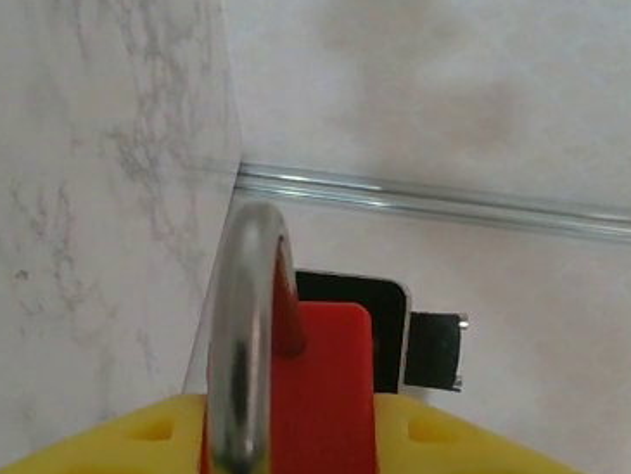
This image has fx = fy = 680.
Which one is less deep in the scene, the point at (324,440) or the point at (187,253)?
Looks like the point at (324,440).
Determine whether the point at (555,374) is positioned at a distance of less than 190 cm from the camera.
Yes
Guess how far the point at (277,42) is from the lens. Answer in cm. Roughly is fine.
I'd say 72 cm.
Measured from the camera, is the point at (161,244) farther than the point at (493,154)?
No
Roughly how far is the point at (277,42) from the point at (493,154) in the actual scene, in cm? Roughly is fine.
Just about 30 cm.
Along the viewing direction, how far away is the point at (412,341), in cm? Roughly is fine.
Looks like 21 cm.
